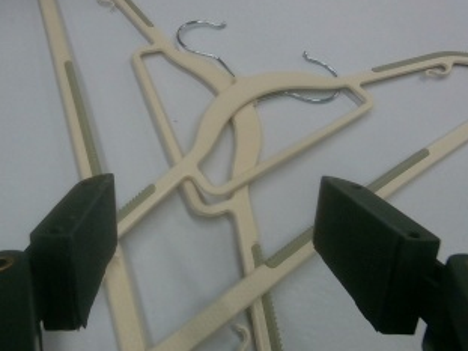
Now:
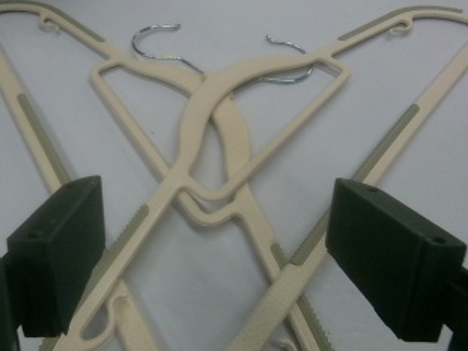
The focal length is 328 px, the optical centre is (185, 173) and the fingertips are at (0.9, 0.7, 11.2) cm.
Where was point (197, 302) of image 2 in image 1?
[178, 277]
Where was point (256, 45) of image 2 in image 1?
[293, 59]
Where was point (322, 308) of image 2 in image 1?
[282, 309]
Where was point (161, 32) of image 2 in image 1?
[207, 28]
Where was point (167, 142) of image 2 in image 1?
[187, 132]
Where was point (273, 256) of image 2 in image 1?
[252, 255]
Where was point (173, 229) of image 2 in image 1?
[173, 211]
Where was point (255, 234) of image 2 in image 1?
[241, 232]
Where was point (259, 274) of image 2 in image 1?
[236, 267]
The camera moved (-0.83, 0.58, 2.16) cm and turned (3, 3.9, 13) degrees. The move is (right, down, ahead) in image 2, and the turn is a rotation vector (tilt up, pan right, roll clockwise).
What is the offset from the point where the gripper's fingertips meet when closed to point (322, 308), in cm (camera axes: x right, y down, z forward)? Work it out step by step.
Match in image 1: (282, 309)
Lens distortion: small
Corrected for the turn = (282, 309) rotated by (-3, -3.9, -13) degrees = (290, 303)
Disparity in x = 290 - 322 = -32 px
Pixels from centre = 290 - 185 = 105 px
Depth = (focal length * move right - pixels from centre * move ahead) / disparity = (328 * (-0.83) - 105 * 2.16) / (-32) = (-272.24 - 226.8) / (-32) = -499.04 / (-32) = 15.6 cm
Right of the camera = (x - centre x) * depth / focal length = (322 - 185) * 15.6 / 328 = 6.5 cm
Down from the camera = (y - centre y) * depth / focal length = (308 - 173) * 15.6 / 328 = 6.4 cm
From the fingertips = (right, down, depth) - fingertips = (6.5, 6.4, 15.6) - (0.9, 0.7, 11.2) = (5.6, 5.7, 4.4) cm
Between the fingers? no
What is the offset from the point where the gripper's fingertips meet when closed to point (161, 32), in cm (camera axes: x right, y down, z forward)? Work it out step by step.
Match in image 1: (207, 28)
Lens distortion: small
Corrected for the turn = (207, 28) rotated by (-3, -3.9, -13) degrees = (154, 49)
Disparity in y = 49 - 32 = 17 px
Pixels from centre = 49 - 173 = -124 px
Depth = (focal length * move down - pixels from centre * move ahead) / disparity = (328 * 0.58 - (-124) * 2.16) / 17 = (190.24 - (-267.84)) / 17 = 458.08 / 17 = 26.9 cm
Right of the camera = (x - centre x) * depth / focal length = (161 - 185) * 26.9 / 328 = -2.0 cm
Down from the camera = (y - centre y) * depth / focal length = (32 - 173) * 26.9 / 328 = -11.6 cm
From the fingertips = (right, down, depth) - fingertips = (-2.0, -11.6, 26.9) - (0.9, 0.7, 11.2) = (-2.9, -12.3, 15.7) cm
Between the fingers? no
